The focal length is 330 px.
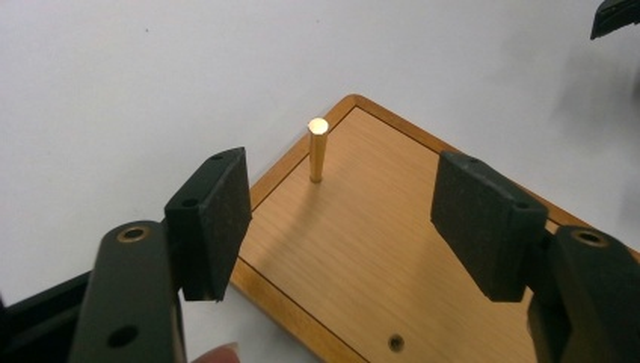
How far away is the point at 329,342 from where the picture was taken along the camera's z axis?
0.390 feet

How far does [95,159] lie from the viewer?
0.576ft

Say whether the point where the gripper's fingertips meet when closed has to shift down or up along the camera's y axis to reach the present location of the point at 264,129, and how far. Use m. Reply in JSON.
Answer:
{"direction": "up", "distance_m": 0.027}

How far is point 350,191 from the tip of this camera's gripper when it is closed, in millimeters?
47

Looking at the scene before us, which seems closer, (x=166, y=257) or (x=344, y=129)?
(x=166, y=257)

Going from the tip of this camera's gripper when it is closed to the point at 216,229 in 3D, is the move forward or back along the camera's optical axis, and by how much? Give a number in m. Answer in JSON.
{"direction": "back", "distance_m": 0.032}

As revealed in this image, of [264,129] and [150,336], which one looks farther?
[264,129]

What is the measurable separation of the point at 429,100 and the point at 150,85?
0.18 m

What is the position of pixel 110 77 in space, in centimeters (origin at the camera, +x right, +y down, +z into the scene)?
(-13.4, -6.6, 20.8)

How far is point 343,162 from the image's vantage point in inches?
6.32

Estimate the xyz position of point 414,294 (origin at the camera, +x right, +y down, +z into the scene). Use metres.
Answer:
(0.037, 0.045, 0.130)

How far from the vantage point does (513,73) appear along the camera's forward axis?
243 millimetres

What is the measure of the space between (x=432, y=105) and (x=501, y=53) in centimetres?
9.1

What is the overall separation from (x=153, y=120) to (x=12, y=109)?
80 millimetres

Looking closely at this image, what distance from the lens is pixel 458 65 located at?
0.791 ft

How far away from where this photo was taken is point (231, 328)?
13.9cm

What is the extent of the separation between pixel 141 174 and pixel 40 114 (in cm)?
7.7

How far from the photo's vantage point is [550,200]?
7.31 inches

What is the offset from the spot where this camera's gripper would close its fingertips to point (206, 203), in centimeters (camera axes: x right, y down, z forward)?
(-2.9, 0.9, -3.7)

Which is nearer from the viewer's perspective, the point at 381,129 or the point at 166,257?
the point at 166,257

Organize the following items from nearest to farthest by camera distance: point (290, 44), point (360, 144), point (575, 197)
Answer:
point (360, 144), point (575, 197), point (290, 44)

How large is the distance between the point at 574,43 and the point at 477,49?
0.09 meters

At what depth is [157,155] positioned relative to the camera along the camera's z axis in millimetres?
180

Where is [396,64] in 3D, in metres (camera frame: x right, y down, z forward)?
(0.055, -0.085, 0.236)

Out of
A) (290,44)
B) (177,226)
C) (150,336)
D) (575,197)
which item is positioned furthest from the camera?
(290,44)

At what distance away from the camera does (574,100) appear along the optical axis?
23.3 centimetres

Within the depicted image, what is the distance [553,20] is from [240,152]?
1.070 ft
